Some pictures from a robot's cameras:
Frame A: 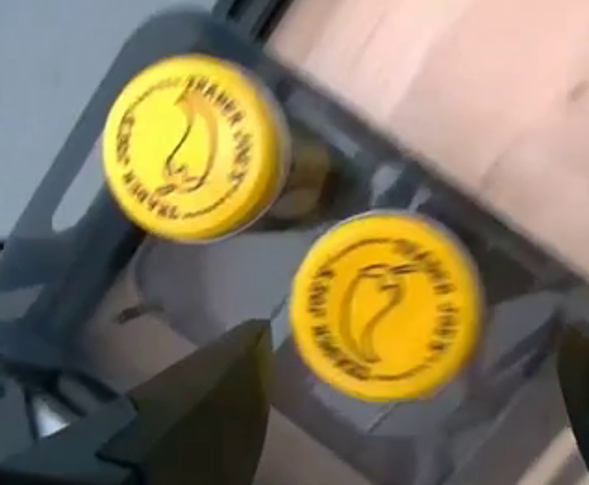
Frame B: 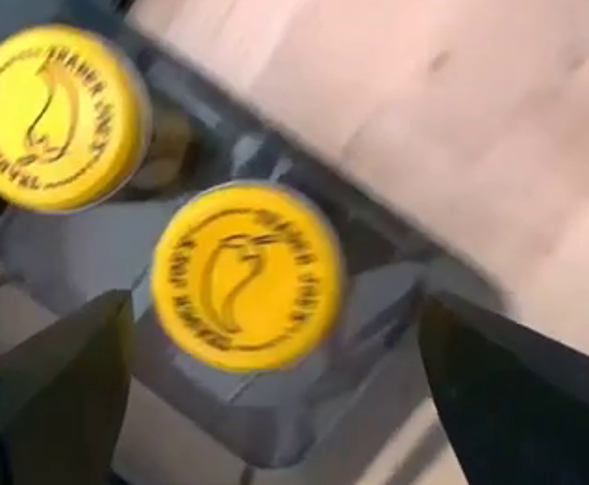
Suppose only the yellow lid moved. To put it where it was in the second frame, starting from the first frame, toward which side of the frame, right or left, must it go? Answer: Left
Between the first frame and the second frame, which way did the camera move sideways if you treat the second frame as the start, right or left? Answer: Left
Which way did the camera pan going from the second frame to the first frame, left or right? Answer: Left
